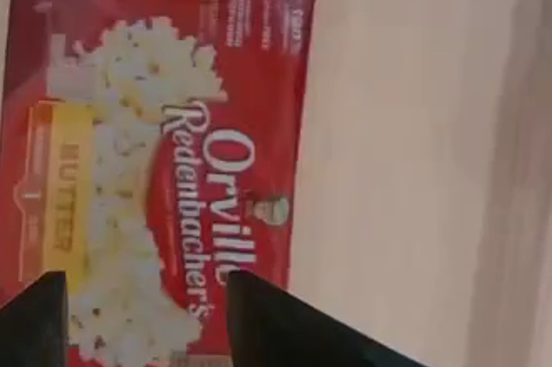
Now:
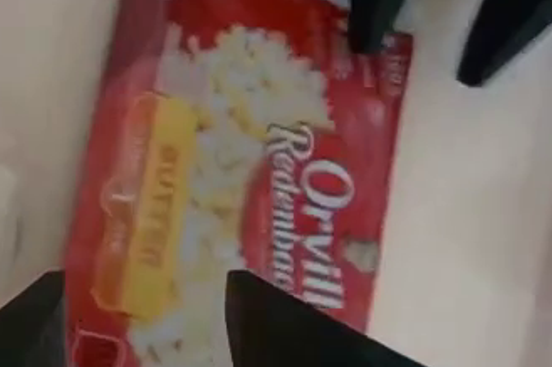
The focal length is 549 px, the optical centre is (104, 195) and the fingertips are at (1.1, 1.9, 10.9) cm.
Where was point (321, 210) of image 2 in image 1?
[224, 175]
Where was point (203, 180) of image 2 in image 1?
[105, 167]
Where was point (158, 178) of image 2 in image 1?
[61, 174]
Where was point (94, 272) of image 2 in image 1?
[18, 262]
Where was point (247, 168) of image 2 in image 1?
[146, 150]
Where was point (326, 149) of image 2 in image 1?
[222, 119]
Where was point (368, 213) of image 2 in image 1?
[274, 170]
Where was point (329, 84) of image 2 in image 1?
[218, 57]
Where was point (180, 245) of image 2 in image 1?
[89, 228]
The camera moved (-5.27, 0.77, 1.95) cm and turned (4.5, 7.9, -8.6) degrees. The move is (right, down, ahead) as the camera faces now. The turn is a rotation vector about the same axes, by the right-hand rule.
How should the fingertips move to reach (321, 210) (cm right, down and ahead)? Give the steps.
Match in image 1: (224, 175)
Lens distortion: small
Corrected for the turn = (224, 175) rotated by (-4.5, -7.9, 8.6) degrees = (145, 230)
Disparity in x = 145 - 321 = -176 px
Pixels from centre = 145 - 104 = 41 px
Depth = (focal length * move right - pixels from centre * move ahead) / disparity = (549 * (-5.27) - 41 * 1.95) / (-176) = (-2893.23 - 79.95) / (-176) = -2973.18 / (-176) = 16.9 cm
Right of the camera = (x - centre x) * depth / focal length = (321 - 104) * 16.9 / 549 = 6.7 cm
Down from the camera = (y - centre y) * depth / focal length = (210 - 195) * 16.9 / 549 = 0.5 cm
Offset = (right, down, depth) - fingertips = (6.7, 0.5, 16.9) - (1.1, 1.9, 10.9) = (5.6, -1.4, 6.0) cm
Between the fingers? no
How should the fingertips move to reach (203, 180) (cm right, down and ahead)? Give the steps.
Match in image 1: (105, 167)
Lens distortion: small
Corrected for the turn = (105, 167) rotated by (-4.5, -7.9, 8.6) degrees = (30, 205)
Disparity in x = 30 - 203 = -173 px
Pixels from centre = 30 - 104 = -74 px
Depth = (focal length * move right - pixels from centre * move ahead) / disparity = (549 * (-5.27) - (-74) * 1.95) / (-173) = (-2893.23 - (-144.3)) / (-173) = -2748.93 / (-173) = 15.9 cm
Right of the camera = (x - centre x) * depth / focal length = (203 - 104) * 15.9 / 549 = 2.9 cm
Down from the camera = (y - centre y) * depth / focal length = (180 - 195) * 15.9 / 549 = -0.4 cm
Offset = (right, down, depth) - fingertips = (2.9, -0.4, 15.9) - (1.1, 1.9, 10.9) = (1.8, -2.3, 5.0) cm
Between the fingers? no
